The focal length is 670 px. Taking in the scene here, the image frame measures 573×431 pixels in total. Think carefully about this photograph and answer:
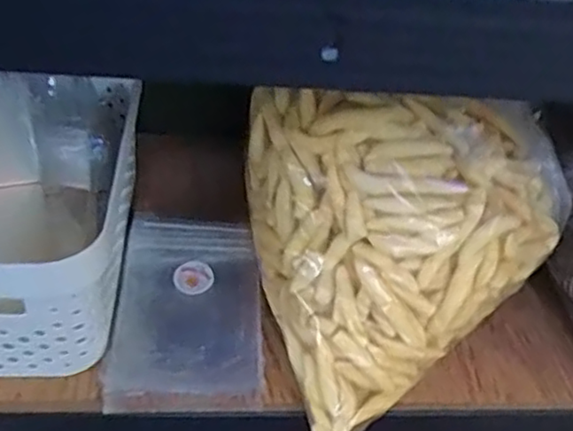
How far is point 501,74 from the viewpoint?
0.281 meters

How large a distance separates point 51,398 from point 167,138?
0.285 meters

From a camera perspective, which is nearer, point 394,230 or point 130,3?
point 130,3

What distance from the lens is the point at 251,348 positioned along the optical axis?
47.0 cm

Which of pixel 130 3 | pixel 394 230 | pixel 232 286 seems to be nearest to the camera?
pixel 130 3

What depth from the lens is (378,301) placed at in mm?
403

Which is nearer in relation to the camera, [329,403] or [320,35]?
[320,35]

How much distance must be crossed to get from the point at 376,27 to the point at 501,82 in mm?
64

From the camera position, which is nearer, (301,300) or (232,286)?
(301,300)

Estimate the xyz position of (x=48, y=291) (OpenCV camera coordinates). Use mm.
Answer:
(-135, 43, 388)

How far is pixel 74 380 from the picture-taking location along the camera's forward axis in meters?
0.453

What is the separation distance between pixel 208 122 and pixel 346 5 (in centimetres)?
40.9

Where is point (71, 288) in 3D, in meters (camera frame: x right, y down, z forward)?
(-0.124, 0.042, 0.394)

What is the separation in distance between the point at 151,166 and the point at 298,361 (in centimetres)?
28.7

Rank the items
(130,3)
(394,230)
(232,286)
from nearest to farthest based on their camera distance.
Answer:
(130,3)
(394,230)
(232,286)

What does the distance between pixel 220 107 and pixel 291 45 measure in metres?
0.385

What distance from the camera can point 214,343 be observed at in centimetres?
47.2

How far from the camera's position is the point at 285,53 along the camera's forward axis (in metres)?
0.264

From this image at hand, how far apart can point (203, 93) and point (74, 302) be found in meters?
0.271

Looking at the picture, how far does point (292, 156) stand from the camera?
42.6cm

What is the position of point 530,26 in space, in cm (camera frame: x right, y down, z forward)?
(9.8, -7.6, 26.8)

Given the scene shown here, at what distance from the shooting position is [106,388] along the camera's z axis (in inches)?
17.05

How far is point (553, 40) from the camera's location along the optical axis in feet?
0.896
